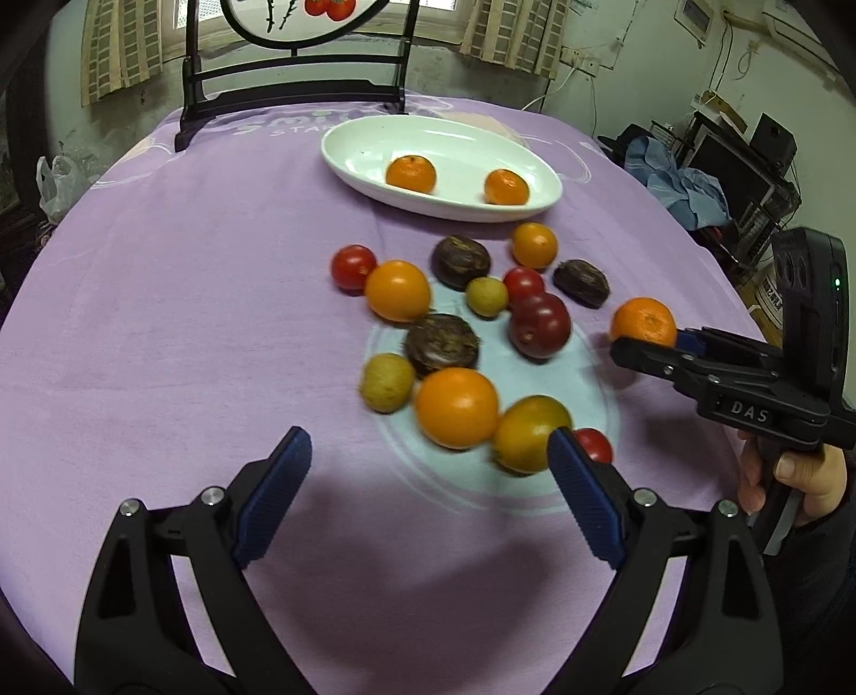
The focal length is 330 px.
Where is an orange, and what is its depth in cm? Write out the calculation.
Location: (456, 404)
Opposite edges: (416, 418), (497, 398)
Size in pixels = √((497 - 416)² + (418 - 398)²) = 83 px
Real size ≈ 3.7 cm
Distance = focal length × real size / size in pixels = 330 × 3.7 / 83 = 14.7 cm
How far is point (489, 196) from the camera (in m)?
0.28
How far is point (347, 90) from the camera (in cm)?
39.5
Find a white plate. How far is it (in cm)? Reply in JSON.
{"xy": [358, 148], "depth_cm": 32.2}
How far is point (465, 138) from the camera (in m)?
0.38
